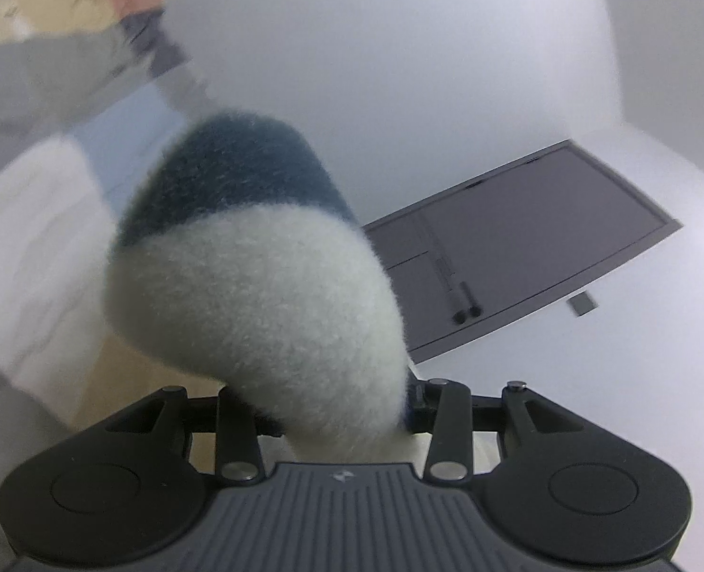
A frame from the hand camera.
Find the depth of the point at (371, 206). Measure in meters. -> 1.86 m
Which would the camera see as farther away: the point at (512, 295) or the point at (339, 164)? -> the point at (339, 164)
What is the Euclidean distance between the point at (339, 164) and the point at (371, 206) (meters)? -> 0.30 m
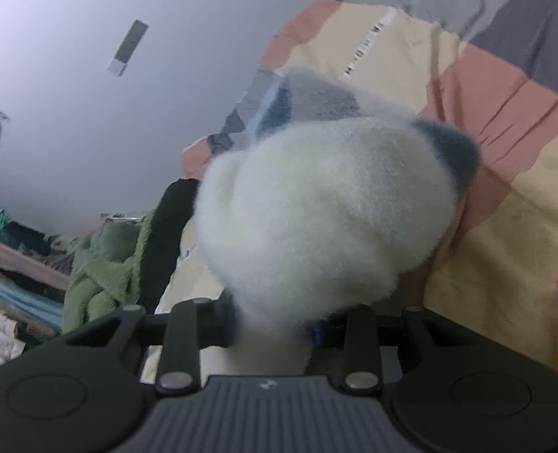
Find the depth of the point at (490, 219). Measure in meters. -> 0.19 m
Which would the camera see as farther away: the point at (54, 304) or the point at (84, 305)? -> the point at (54, 304)
What is the Euclidean distance between the point at (84, 305) and the point at (54, 304) (meters)? -> 1.06 m
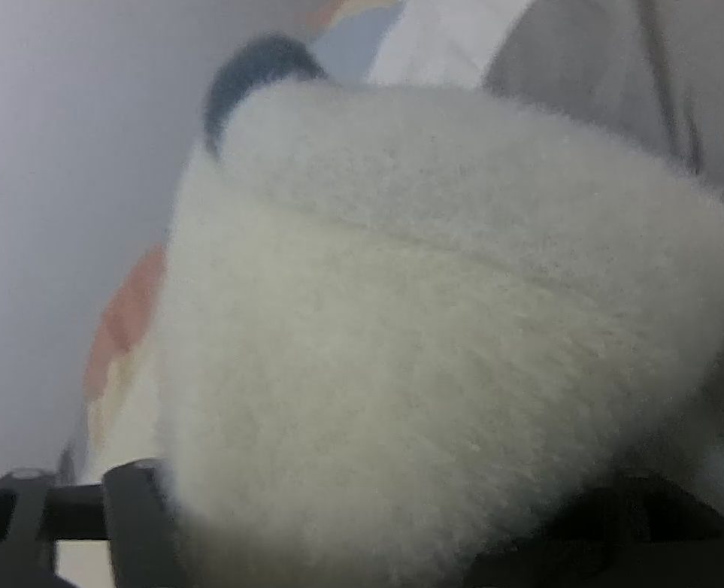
Find the depth of the point at (484, 19). Measure in meters. -> 0.26 m
Which would the camera see as farther away: the point at (634, 422) or the point at (163, 91)? -> the point at (163, 91)
What is the Euclidean distance between the point at (292, 572) and the point at (634, 422) (meters)? -> 0.06 m
